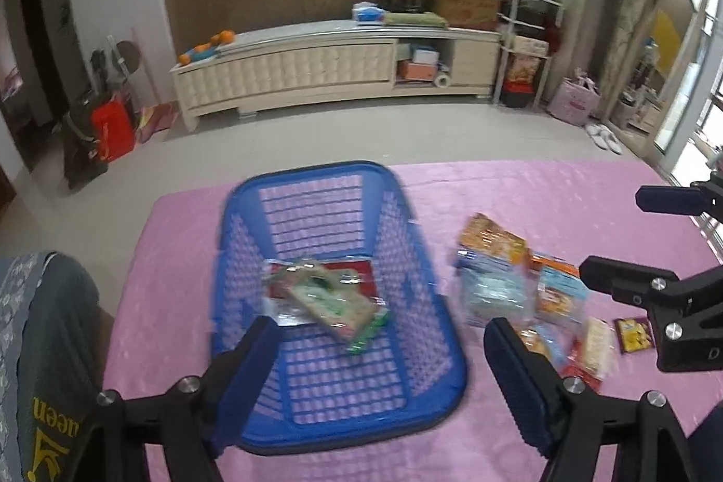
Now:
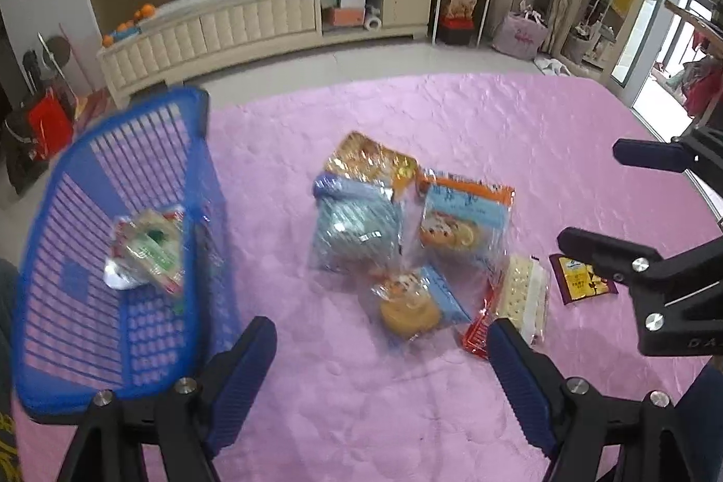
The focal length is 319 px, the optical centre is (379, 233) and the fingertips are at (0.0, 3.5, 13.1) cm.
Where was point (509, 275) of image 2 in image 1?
[589, 333]
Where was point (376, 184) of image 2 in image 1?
[499, 259]
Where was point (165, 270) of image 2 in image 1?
[337, 316]
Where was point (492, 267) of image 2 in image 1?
[579, 328]
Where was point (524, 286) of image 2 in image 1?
[599, 342]
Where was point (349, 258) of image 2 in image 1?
[488, 318]
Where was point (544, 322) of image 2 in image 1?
[608, 368]
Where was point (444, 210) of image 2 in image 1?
[553, 285]
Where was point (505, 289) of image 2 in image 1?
[586, 343]
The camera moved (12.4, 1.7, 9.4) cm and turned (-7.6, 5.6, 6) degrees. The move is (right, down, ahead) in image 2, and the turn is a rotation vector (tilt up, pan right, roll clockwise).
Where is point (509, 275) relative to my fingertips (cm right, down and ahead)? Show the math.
In image 1: (589, 333)
Lens distortion: too large to triangulate
Depth by eye ≈ 26.2 cm
Right of the camera ≈ 11.3 cm
Down from the camera ≈ 3.6 cm
Offset = (right, down, depth) - fingertips = (11.3, 3.6, 26.2) - (0.0, 3.5, 13.1) = (11.3, 0.1, 13.1) cm
If I closed now, would that point be between the fingertips? no
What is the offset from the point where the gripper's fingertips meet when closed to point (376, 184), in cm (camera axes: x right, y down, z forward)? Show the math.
In image 1: (499, 259)
Lens distortion: too large to triangulate
Depth by eye ≈ 32.6 cm
Right of the camera = (x - centre x) * depth / focal length = (376 - 379) * 32.6 / 319 = -0.3 cm
Down from the camera = (y - centre y) * depth / focal length = (184 - 233) * 32.6 / 319 = -5.0 cm
Offset = (right, down, depth) - fingertips = (-0.3, -5.0, 32.6) - (0.0, 3.5, 13.1) = (-0.3, -8.5, 19.5) cm
If I closed now, would that point be between the fingertips? no
